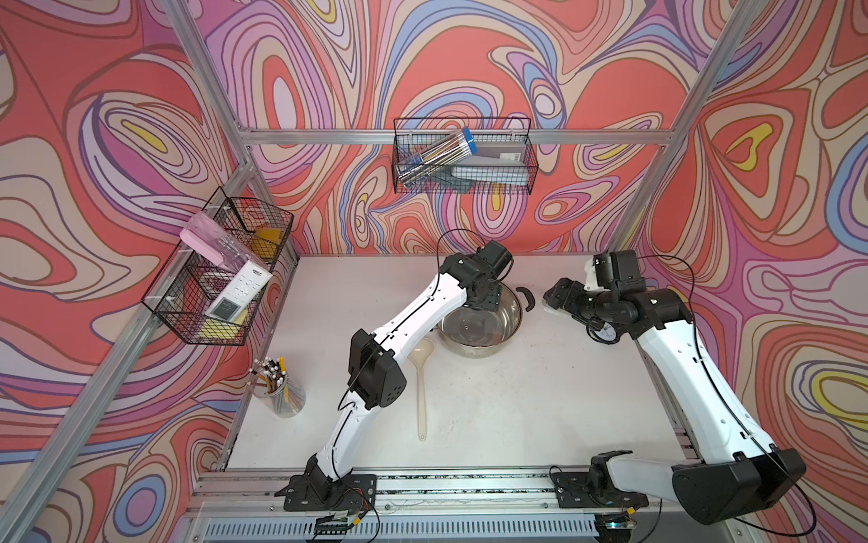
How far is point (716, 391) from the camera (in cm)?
42.4
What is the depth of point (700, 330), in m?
0.842
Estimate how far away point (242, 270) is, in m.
0.687
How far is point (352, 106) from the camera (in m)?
0.872
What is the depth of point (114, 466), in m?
0.569
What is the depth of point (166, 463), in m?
0.681
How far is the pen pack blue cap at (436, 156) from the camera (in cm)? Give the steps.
Opposite edges: (398, 174), (474, 138)
Real span ≈ 20.2 cm
Apparent span = √((474 - 398)² + (174 - 138)²) = 84 px
Focal length ≈ 330 px
Depth = focal length × real span / apparent span = 330 × 20.2 / 84 = 79.4 cm
